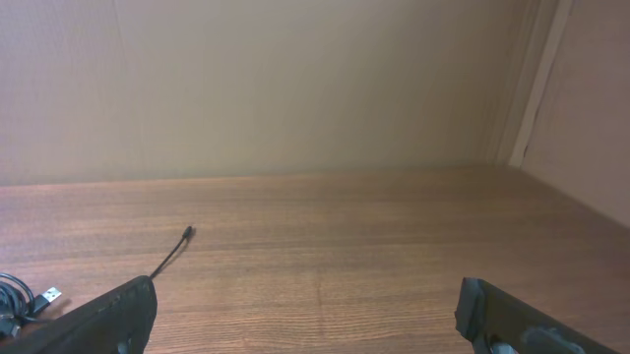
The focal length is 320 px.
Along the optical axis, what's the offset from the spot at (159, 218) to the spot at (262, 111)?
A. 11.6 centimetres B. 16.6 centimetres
A
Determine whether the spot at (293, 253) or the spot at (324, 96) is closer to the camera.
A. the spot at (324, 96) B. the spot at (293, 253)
B
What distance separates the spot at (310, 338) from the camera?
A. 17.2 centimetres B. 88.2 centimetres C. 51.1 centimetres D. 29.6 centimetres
D
